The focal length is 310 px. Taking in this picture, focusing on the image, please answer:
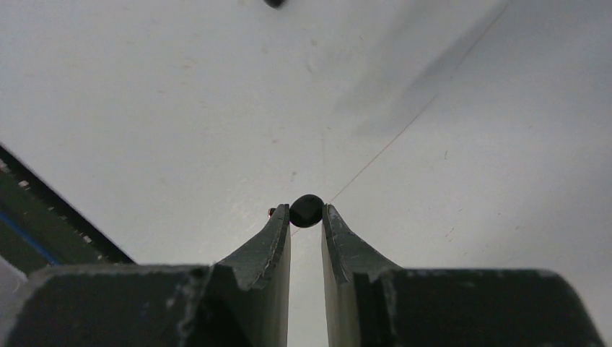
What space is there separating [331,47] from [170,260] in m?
0.23

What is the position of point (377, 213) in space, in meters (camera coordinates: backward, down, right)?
(-0.203, 0.025, 0.045)

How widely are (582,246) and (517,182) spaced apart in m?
0.06

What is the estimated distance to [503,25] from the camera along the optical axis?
0.15 meters

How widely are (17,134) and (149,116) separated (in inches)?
5.63

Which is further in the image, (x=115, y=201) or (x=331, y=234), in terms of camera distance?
(x=115, y=201)

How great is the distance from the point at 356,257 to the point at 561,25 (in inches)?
5.90

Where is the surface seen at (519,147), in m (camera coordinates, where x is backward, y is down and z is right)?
(-0.165, -0.015, 0.113)

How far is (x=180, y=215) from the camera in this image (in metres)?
0.25

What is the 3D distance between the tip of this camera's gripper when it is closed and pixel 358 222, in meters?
0.07

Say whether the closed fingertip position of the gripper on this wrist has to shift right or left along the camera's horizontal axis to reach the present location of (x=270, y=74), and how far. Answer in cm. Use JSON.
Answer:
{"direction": "left", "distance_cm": 2.2}

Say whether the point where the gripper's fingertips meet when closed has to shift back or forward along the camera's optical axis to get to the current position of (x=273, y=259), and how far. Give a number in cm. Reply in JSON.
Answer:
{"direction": "back", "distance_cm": 6.8}

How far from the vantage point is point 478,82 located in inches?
6.25

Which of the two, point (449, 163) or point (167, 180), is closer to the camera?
point (449, 163)

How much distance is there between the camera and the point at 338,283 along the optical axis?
6.4 centimetres

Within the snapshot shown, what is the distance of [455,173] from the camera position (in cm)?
18.0

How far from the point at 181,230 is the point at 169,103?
0.10 m

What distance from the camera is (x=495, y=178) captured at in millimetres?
175

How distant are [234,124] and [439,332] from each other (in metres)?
0.19

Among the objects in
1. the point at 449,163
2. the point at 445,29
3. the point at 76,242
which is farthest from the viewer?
the point at 76,242

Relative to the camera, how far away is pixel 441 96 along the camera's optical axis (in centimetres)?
16.6

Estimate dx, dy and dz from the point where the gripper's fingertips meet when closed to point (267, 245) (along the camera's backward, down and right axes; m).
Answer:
(0.057, 0.004, -0.012)

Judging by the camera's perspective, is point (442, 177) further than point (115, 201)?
No

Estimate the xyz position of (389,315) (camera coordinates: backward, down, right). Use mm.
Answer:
(-37, 17, 10)

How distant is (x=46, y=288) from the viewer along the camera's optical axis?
33 millimetres

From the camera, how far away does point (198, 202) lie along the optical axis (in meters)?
0.24

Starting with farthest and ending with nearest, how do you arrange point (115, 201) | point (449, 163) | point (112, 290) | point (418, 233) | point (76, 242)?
1. point (76, 242)
2. point (115, 201)
3. point (418, 233)
4. point (449, 163)
5. point (112, 290)
